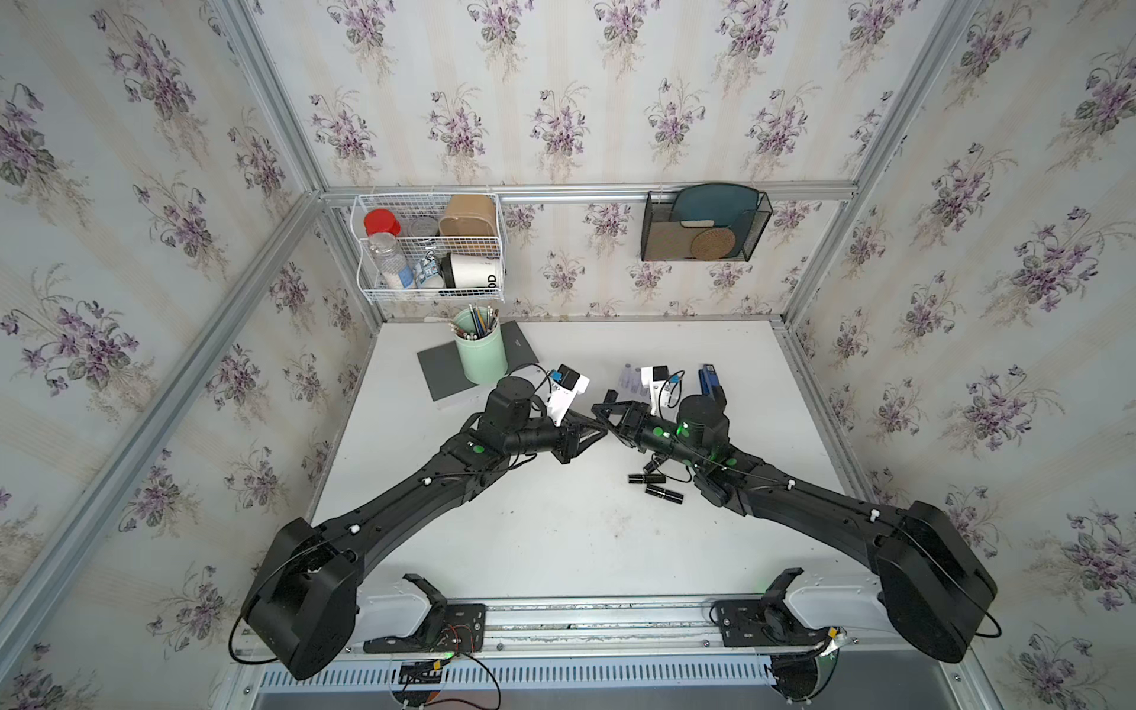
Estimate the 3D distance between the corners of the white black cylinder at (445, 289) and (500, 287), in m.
0.119
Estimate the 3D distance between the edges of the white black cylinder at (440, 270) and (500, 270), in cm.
12.8
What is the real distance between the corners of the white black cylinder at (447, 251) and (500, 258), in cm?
11.6
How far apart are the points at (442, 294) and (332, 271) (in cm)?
32.8
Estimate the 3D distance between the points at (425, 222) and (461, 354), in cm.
30.0
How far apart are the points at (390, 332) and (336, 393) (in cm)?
22.7
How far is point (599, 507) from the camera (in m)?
0.889
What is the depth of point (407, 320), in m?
1.254
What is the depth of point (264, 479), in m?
0.813
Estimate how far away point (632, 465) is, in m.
0.945
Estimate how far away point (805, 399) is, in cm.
107.6
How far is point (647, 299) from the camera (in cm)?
123.3
